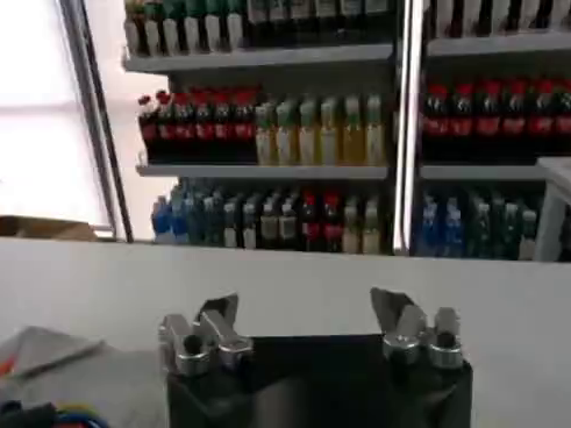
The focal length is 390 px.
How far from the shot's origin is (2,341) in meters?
0.400

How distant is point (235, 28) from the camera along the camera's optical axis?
123.7 cm

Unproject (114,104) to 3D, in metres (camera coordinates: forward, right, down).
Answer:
(2.090, -0.914, -0.586)

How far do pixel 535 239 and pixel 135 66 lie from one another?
1.430 m

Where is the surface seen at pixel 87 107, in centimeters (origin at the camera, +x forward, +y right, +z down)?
(211.2, -106.7, -57.3)

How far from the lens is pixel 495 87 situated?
3.631ft

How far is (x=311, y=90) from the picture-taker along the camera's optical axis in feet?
4.979

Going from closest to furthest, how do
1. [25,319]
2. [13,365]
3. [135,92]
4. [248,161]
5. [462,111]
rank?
[13,365]
[25,319]
[462,111]
[248,161]
[135,92]

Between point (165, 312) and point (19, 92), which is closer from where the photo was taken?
point (165, 312)

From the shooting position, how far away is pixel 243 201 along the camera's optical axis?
1.473m

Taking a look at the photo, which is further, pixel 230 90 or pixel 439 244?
pixel 230 90

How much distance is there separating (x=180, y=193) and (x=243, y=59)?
0.643 meters

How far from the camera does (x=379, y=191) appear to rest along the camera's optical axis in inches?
55.75

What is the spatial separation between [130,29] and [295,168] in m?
0.727

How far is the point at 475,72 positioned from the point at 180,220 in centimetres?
118.4

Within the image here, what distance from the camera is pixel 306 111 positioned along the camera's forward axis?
1254 millimetres

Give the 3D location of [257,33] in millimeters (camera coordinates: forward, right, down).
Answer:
(1242, -89, -577)

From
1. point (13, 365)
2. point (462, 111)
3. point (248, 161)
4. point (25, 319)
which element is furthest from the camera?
point (248, 161)

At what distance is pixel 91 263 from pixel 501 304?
1.755ft

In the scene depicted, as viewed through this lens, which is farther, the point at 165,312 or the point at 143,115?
the point at 143,115

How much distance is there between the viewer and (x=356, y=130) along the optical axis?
3.998 feet

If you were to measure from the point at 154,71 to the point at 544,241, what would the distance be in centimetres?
132.5

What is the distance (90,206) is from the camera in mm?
2382
